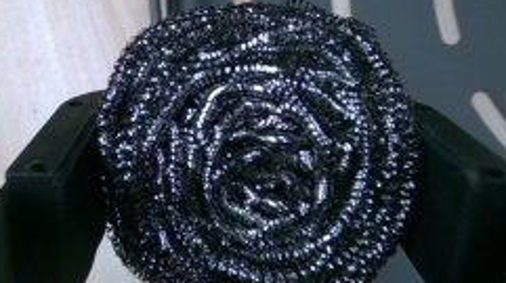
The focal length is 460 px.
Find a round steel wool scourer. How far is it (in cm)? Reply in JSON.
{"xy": [257, 135], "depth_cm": 6.8}
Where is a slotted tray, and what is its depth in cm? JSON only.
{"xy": [502, 80], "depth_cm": 17.8}
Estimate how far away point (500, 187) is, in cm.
6.4
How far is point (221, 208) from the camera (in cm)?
6.8
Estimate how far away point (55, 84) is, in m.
0.20
